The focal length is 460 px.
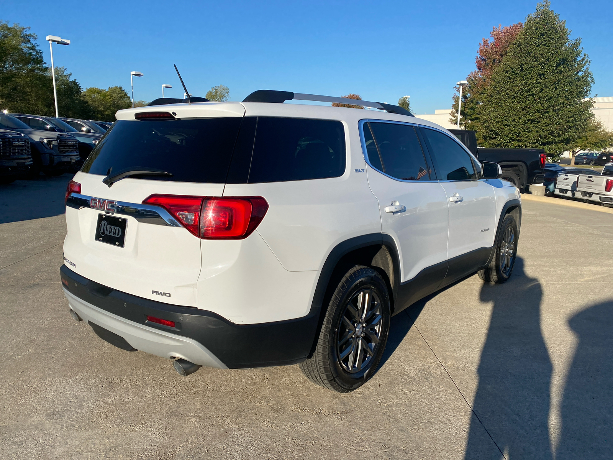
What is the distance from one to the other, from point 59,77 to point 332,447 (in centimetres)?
4749

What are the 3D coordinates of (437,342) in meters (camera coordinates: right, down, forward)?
(1.09, 0.94, 3.83)

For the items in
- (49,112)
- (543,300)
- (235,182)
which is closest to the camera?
(235,182)

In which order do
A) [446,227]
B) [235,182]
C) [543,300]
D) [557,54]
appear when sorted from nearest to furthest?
[235,182] → [446,227] → [543,300] → [557,54]

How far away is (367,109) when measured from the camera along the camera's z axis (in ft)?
11.4

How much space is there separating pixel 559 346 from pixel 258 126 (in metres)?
3.06

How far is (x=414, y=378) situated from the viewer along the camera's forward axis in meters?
3.24

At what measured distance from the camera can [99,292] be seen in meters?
2.67

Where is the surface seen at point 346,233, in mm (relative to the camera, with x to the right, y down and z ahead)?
(235, 22, 2727)

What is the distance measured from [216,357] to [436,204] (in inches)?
85.4

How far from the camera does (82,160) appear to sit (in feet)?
55.1

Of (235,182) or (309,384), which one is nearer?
(235,182)

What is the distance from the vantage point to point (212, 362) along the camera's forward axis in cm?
243

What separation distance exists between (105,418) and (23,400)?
23.5 inches

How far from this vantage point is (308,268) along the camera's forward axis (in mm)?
2523

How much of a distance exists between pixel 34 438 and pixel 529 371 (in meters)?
3.21

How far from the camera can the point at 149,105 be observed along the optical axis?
2938mm

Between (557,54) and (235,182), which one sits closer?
(235,182)

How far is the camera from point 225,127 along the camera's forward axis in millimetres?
2484

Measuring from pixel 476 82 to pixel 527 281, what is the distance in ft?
131

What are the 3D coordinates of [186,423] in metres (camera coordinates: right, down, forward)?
(-0.70, 1.13, 2.68)

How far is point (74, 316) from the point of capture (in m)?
3.05

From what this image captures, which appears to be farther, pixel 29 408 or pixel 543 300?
pixel 543 300
